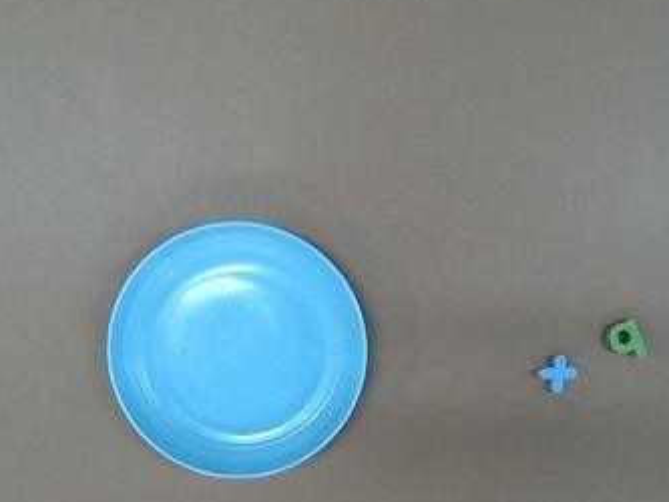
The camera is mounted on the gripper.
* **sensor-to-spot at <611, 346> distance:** 62.4 centimetres
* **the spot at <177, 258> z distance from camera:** 59.9 centimetres
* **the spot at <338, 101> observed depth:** 61.5 centimetres
